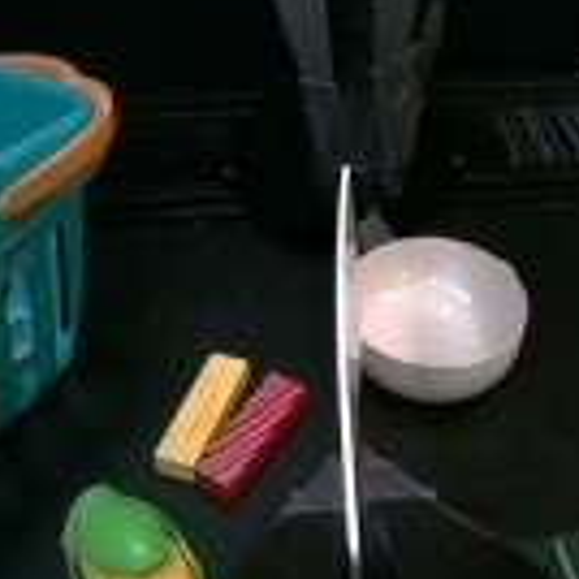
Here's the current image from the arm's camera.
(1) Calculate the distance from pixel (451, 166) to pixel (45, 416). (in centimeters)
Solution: Straight line: 37.0 cm.
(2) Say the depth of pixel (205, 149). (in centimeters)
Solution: Looks like 69.2 cm.
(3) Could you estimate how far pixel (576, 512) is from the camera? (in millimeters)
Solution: Roughly 344 mm.
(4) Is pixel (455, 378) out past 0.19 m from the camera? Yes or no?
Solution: Yes
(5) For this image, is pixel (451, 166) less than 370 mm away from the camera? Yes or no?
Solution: No
